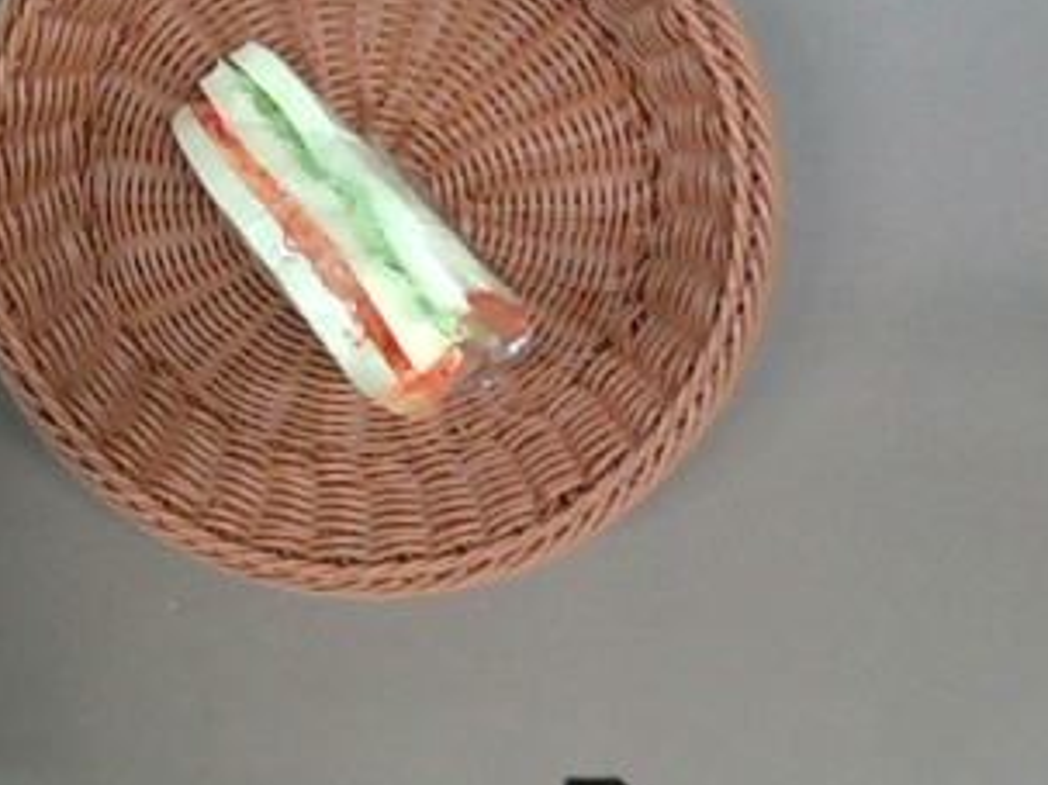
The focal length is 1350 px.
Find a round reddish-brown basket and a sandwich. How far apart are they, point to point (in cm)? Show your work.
Round reddish-brown basket: at (634, 53), depth ≈ 48.9 cm
Sandwich: at (351, 236), depth ≈ 43.4 cm
Gap in the image plane ≈ 12.4 cm
Depth gap = 48.9 - 43.4 = 5.5 cm
Distance = √(gap in the image plane² + depth gap²) = √(12.4² + 5.5²) = 13.6 cm
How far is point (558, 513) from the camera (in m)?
0.502
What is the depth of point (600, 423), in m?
0.512
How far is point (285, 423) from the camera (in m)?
0.542
